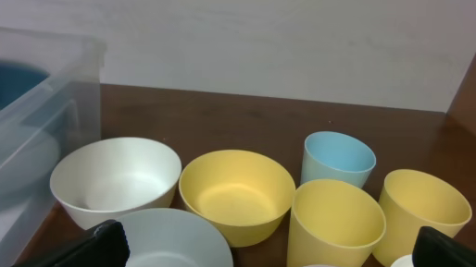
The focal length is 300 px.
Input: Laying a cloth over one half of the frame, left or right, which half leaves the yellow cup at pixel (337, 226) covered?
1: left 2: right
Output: 2
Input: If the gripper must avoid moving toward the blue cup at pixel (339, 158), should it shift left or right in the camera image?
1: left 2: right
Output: 1
